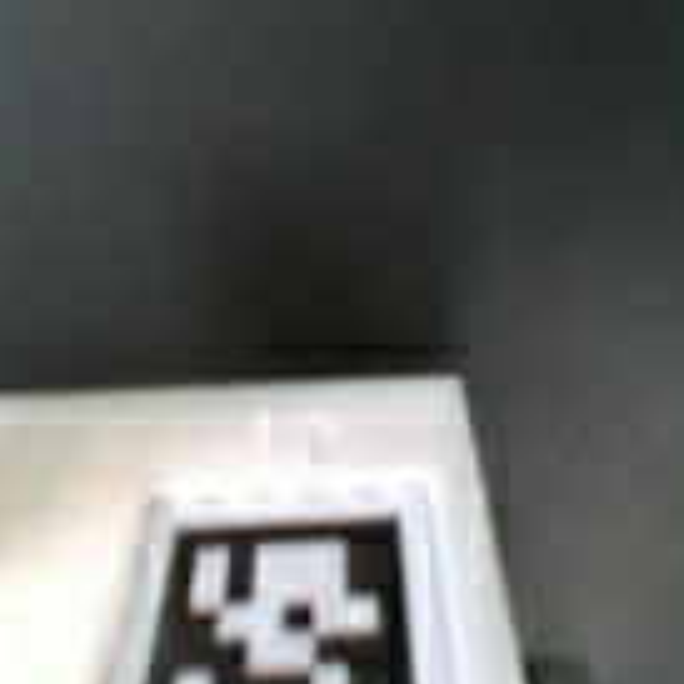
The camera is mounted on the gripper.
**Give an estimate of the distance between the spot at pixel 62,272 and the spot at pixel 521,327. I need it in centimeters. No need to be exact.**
Around 6 centimeters.

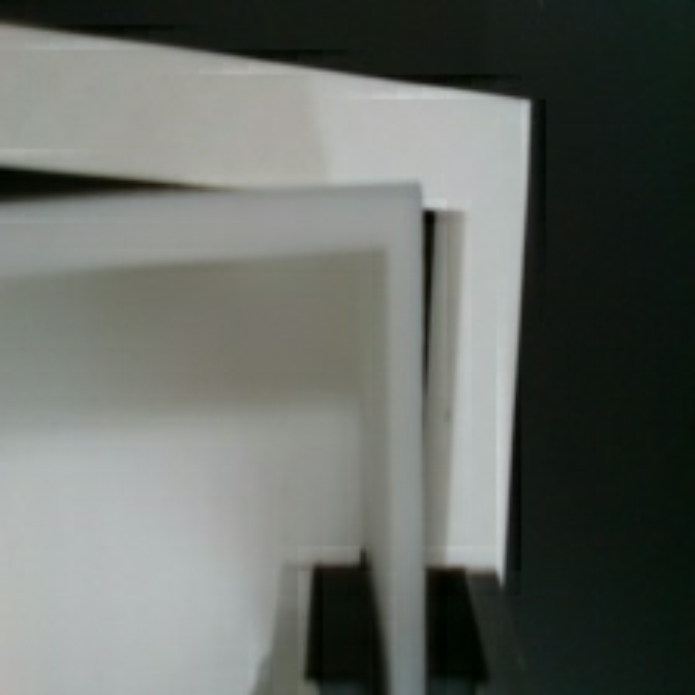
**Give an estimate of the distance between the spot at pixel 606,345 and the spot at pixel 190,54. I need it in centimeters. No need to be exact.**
Around 16 centimeters.

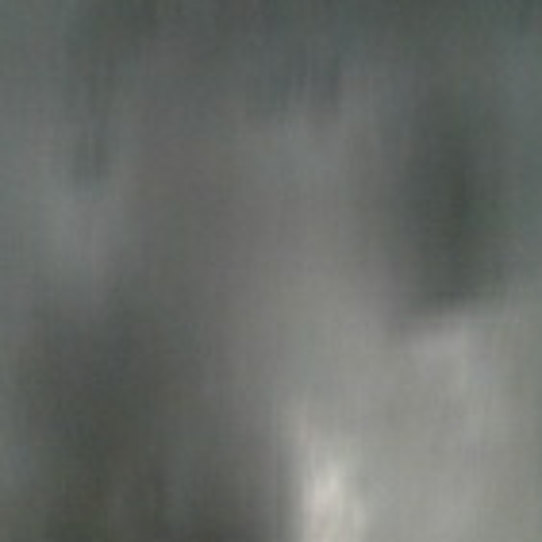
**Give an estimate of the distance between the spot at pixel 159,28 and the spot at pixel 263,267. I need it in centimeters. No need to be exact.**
Around 3 centimeters.

